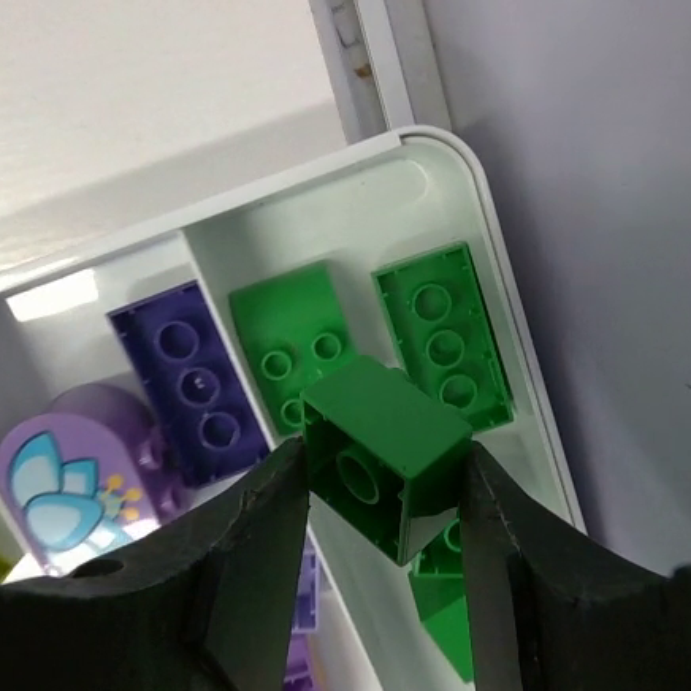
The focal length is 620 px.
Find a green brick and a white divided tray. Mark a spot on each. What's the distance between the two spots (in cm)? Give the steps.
Green brick: pixel (430, 292), depth ≈ 20.2 cm
White divided tray: pixel (29, 336), depth ≈ 19.7 cm
Difference across the image ≈ 12.9 cm
Depth difference = 20.2 − 19.7 = 0.5 cm
Distance = √(difference across the image² + depth difference²) = √(12.9² + 0.5²) = 12.9 cm
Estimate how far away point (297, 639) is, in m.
0.217
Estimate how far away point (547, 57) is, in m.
0.131
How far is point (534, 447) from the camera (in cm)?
21.1
